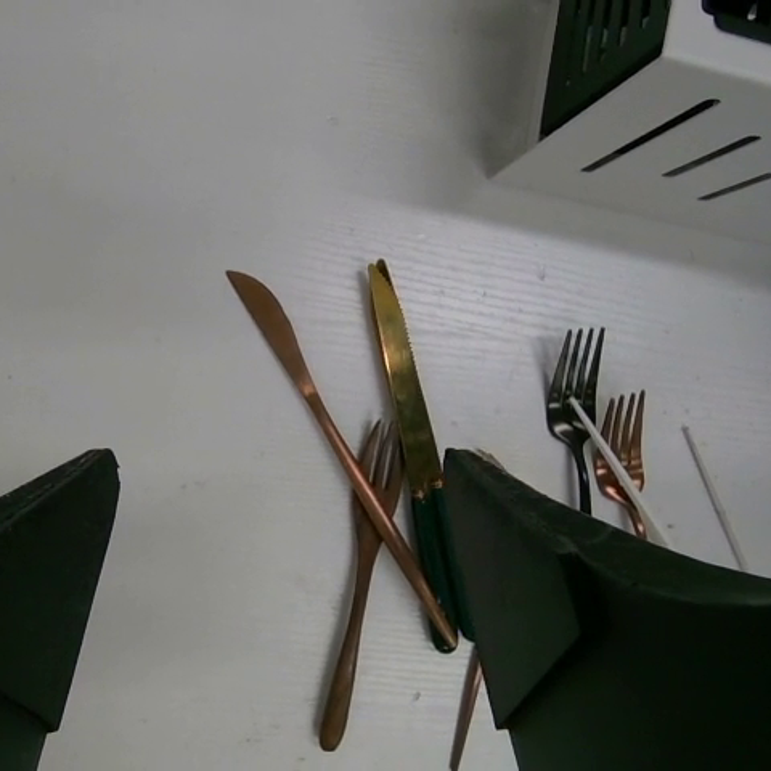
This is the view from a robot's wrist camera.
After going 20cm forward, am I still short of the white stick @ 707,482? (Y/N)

N.

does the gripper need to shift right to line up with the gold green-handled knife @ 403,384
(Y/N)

Y.

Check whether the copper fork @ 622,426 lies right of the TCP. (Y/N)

Y.

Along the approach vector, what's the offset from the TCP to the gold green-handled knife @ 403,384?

11.8cm.

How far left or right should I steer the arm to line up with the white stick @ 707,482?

Right 22.8cm.

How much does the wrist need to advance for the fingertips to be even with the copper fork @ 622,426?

11.3cm.

